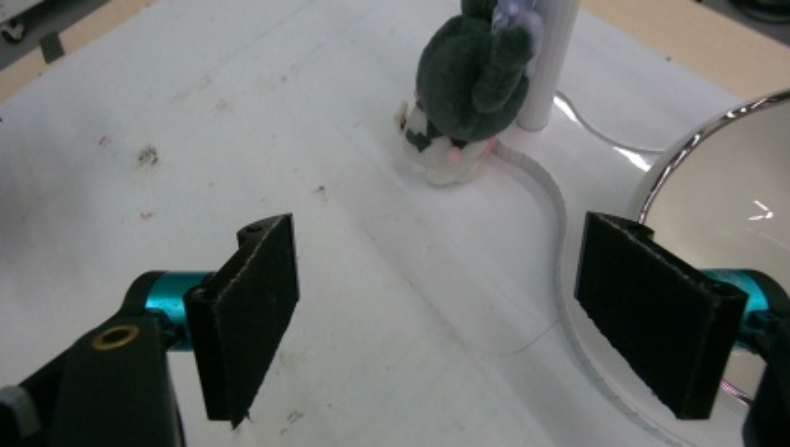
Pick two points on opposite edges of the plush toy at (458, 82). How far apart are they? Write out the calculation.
Real size: about 5.3 cm
Edge pixels: (419, 67), (519, 107)
Size in pixels = sqrt((519 - 419)^2 + (107 - 67)^2) = 108 px
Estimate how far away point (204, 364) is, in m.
0.069
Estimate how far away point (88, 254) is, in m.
0.294
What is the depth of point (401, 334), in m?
0.235
